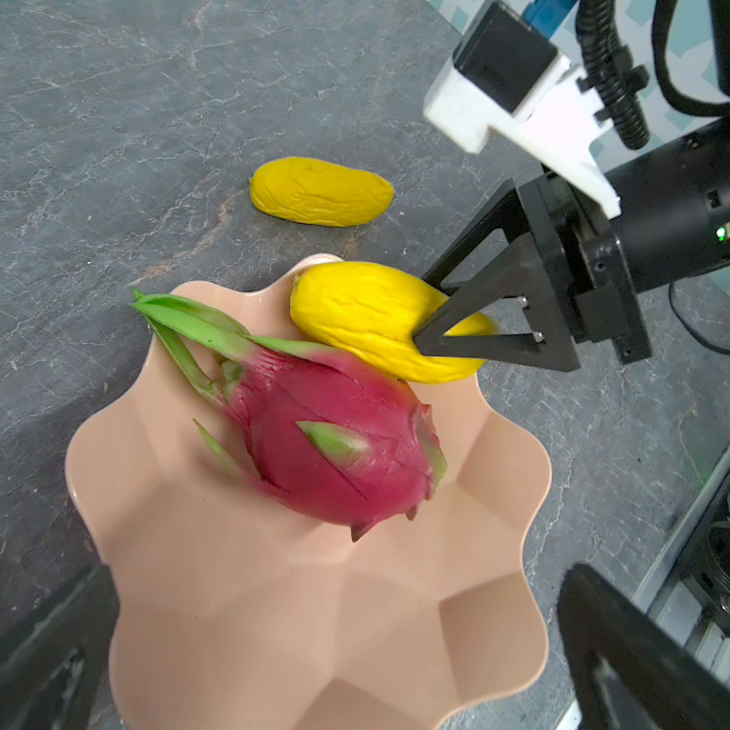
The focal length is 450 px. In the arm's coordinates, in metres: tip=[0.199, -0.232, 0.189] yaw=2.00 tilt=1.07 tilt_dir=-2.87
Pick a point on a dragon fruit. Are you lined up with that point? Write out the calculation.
Dragon fruit: at (330, 437)
Going straight down, the gripper lands at: (241, 629)
Offset right in the image: about 0.028 m
Offset up in the image: about 0.072 m
Image right, in the arm's axes = (cos(yaw), sin(yaw)) = (cos(2.00), sin(2.00)) = (-0.416, 0.909)
Image up, in the arm's axes = (-sin(yaw), cos(yaw)) = (-0.909, -0.416)
Move = offset right * image right + offset up * image up = 0.028 * (-0.416, 0.909) + 0.072 * (-0.909, -0.416) = (-0.077, -0.004) m
Goal = tip + move = (0.199, -0.232) + (-0.077, -0.004) = (0.122, -0.236) m
Distance to move = sqrt((-0.077)^2 + (-0.004)^2) = 0.077 m
Lined up (within 0.02 m)? 0.077 >= 0.02, so no
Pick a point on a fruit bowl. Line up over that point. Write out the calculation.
Fruit bowl: at (310, 642)
Going straight down, the gripper lands at: (241, 629)
Offset right in the image: about 0.037 m
Offset up in the image: about -0.005 m
Image right, in the arm's axes = (cos(yaw), sin(yaw)) = (cos(2.00), sin(2.00)) = (-0.416, 0.909)
Image up, in the arm's axes = (-sin(yaw), cos(yaw)) = (-0.909, -0.416)
Move = offset right * image right + offset up * image up = 0.037 * (-0.416, 0.909) + (-0.005) * (-0.909, -0.416) = (-0.011, 0.036) m
Goal = tip + move = (0.199, -0.232) + (-0.011, 0.036) = (0.188, -0.196) m
Distance to move = sqrt((-0.011)^2 + 0.036^2) = 0.038 m
Lined up before moving (within 0.02 m)? 0.038 >= 0.02, so no
